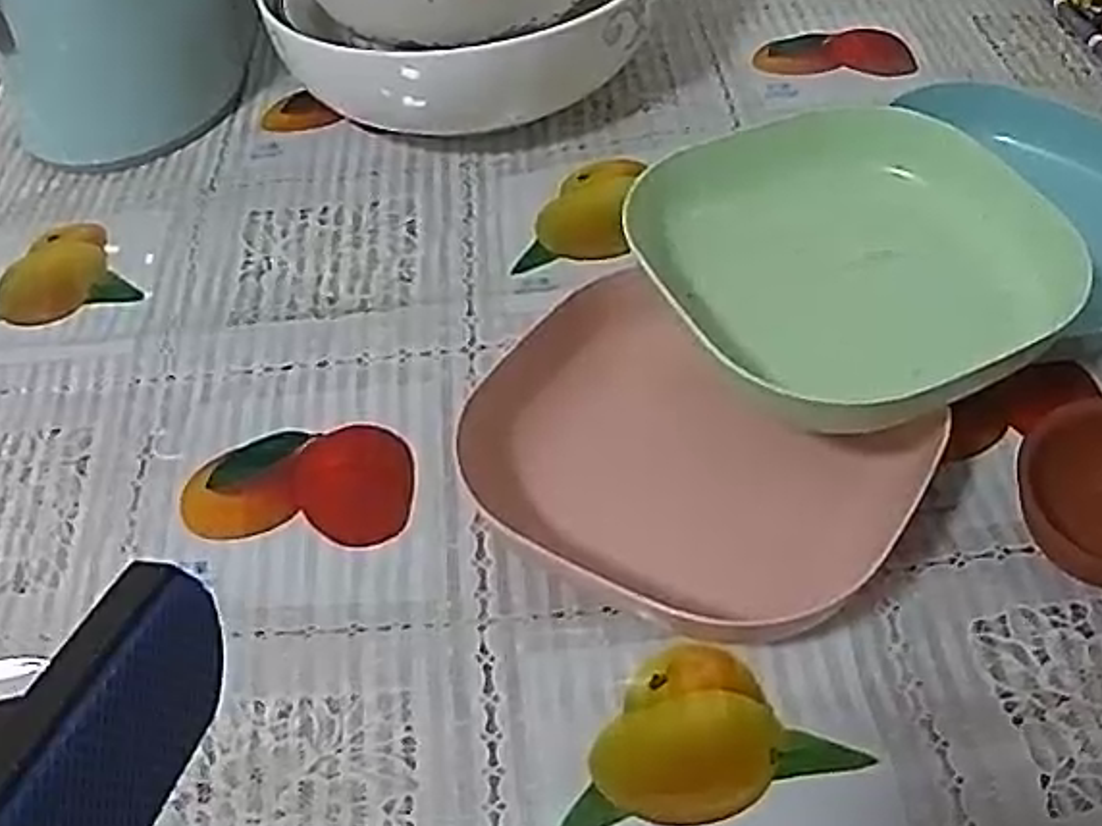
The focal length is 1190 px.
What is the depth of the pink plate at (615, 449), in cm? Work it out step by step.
Physical span ≈ 14.1 cm
Edge pixels: (487, 374), (886, 554)
Apparent span = √((886 − 487)² + (554 − 374)²) = 438 px
Depth = focal length × physical span / apparent span = 1190 × 14.1 / 438 = 38.3 cm
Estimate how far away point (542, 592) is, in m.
0.352
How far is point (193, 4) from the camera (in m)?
0.519
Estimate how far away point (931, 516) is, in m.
0.377
